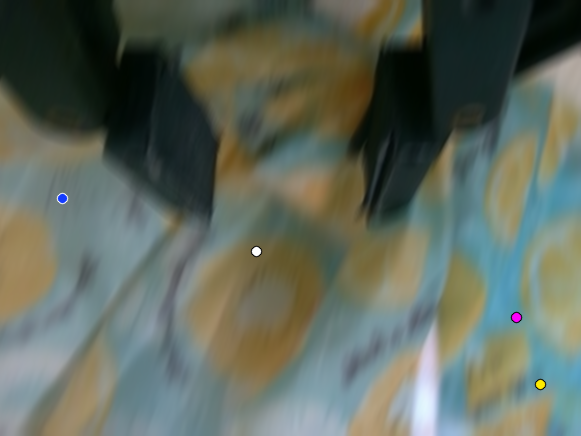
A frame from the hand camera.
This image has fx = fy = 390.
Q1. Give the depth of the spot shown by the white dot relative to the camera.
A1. 13.8 centimetres

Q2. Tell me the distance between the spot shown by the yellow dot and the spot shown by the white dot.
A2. 11.2 centimetres

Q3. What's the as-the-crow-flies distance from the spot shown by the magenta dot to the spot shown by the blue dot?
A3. 15.7 centimetres

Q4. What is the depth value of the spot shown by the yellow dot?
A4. 13.4 centimetres

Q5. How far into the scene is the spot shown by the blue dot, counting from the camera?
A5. 13.3 centimetres

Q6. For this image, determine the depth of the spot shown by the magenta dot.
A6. 12.9 centimetres

